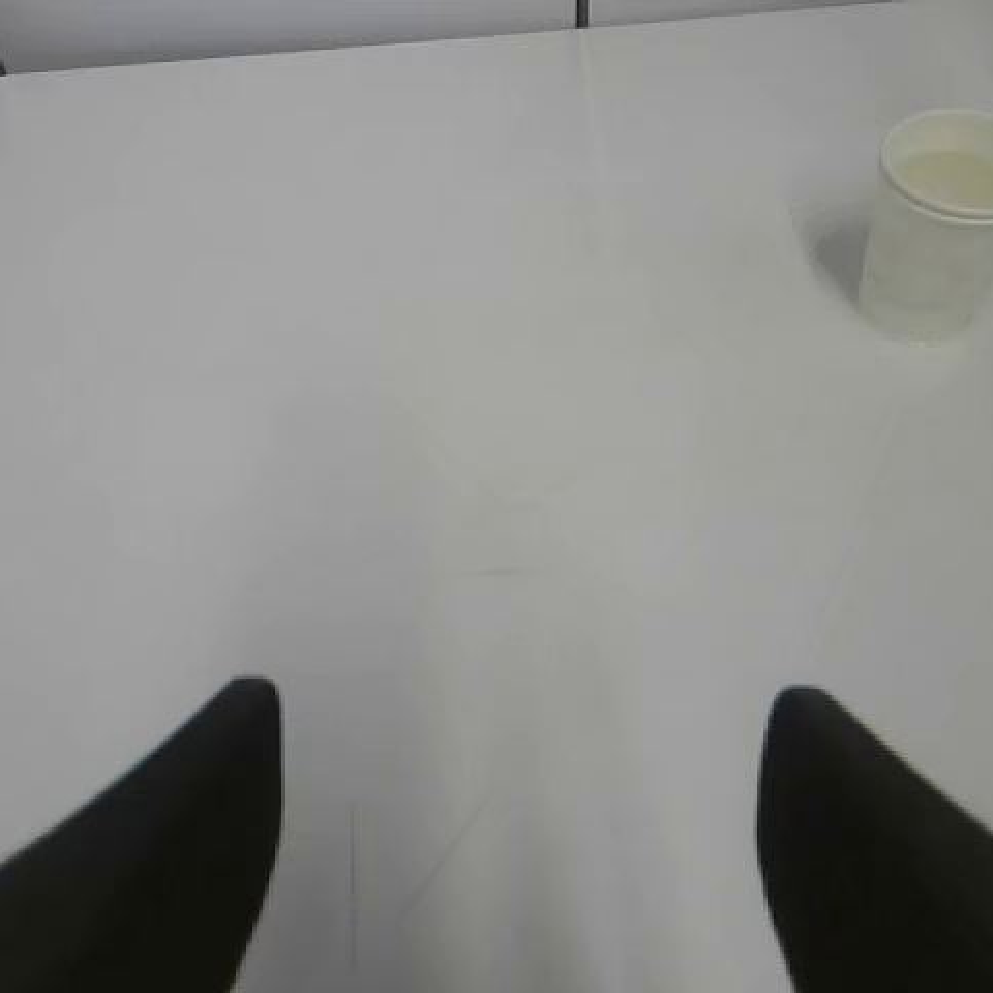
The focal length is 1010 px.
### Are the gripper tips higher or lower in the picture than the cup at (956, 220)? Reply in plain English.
The gripper tips are lower in the picture.

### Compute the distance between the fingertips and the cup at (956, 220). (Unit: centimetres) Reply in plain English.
Distance from the fingertips to the cup at (956, 220): 36.9 cm.

